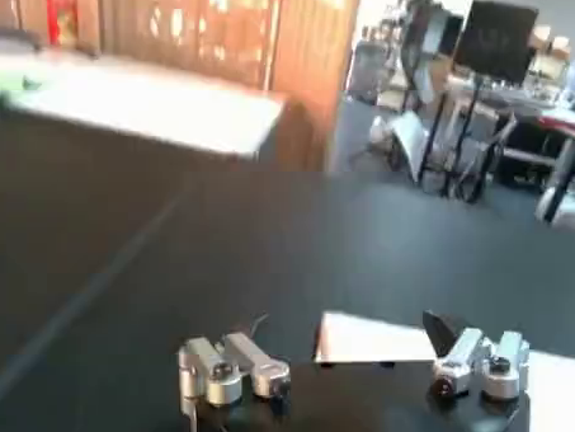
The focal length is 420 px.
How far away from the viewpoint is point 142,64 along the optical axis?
45.08 inches

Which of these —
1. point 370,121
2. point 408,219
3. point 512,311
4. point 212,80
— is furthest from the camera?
point 370,121

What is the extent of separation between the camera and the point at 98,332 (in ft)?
0.913

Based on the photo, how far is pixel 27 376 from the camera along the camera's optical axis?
0.242 metres

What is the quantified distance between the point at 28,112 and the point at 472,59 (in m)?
2.071

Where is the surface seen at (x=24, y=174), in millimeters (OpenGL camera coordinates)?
(-270, 42, -461)

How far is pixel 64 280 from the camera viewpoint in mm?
319

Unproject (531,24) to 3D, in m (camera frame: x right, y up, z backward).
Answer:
(1.159, 0.910, -1.890)

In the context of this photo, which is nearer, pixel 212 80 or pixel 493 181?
pixel 212 80

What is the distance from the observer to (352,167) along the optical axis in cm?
332.6

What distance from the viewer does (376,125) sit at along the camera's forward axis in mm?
4031

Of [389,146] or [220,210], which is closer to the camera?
[220,210]

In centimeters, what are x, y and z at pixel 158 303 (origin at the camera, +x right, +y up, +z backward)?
(-9.3, -6.3, -31.3)

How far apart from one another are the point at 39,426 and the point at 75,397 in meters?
0.020

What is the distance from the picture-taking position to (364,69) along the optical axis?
20.078ft

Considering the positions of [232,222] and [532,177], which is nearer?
[232,222]

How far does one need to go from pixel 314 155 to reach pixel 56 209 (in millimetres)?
744

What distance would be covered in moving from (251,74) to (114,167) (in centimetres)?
78.7

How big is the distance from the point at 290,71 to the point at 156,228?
2.743 feet

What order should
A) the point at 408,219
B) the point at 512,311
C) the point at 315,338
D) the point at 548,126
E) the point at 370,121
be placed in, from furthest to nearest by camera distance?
the point at 370,121, the point at 548,126, the point at 408,219, the point at 512,311, the point at 315,338

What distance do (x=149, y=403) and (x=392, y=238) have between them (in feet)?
1.017

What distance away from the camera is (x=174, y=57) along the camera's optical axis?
4.116 feet

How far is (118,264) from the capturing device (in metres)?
0.346
